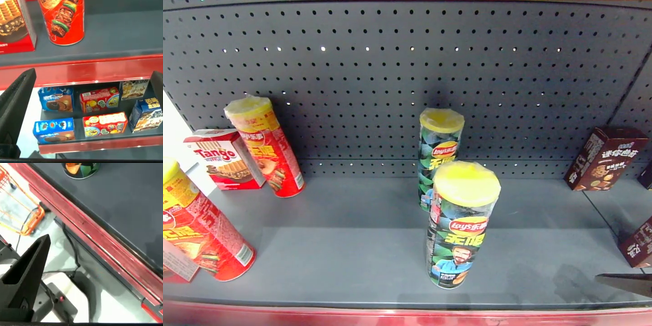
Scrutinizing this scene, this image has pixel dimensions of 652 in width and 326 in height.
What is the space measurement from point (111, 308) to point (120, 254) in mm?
932

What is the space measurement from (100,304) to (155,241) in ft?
3.158

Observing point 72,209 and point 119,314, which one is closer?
point 72,209

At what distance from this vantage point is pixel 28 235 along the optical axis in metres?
1.423

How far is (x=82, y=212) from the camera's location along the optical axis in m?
0.253

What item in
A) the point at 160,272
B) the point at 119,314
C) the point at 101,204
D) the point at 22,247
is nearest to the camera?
the point at 160,272

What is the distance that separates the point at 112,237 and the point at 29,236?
1.307 meters

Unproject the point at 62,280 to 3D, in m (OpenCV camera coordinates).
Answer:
(-0.143, 0.269, 1.145)

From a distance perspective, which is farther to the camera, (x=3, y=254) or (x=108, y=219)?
(x=3, y=254)

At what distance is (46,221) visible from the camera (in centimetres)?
142.1

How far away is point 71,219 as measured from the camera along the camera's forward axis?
288 millimetres

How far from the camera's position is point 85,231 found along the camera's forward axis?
0.276 m

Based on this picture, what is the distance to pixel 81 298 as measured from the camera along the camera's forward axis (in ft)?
3.585

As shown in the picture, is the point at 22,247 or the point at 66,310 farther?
the point at 22,247

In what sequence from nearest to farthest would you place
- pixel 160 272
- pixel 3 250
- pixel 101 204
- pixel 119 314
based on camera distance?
pixel 160 272 < pixel 101 204 < pixel 3 250 < pixel 119 314

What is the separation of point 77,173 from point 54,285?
0.982m

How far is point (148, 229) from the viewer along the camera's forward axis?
21.7cm

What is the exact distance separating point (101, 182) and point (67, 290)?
97.5cm

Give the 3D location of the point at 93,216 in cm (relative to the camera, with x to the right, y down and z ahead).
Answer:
(2.0, -4.7, 24.5)

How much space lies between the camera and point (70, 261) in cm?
122.0

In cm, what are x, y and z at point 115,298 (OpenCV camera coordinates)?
(24.6, 38.9, 104.5)

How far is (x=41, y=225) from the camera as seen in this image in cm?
142.7

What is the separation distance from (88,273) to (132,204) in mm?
954
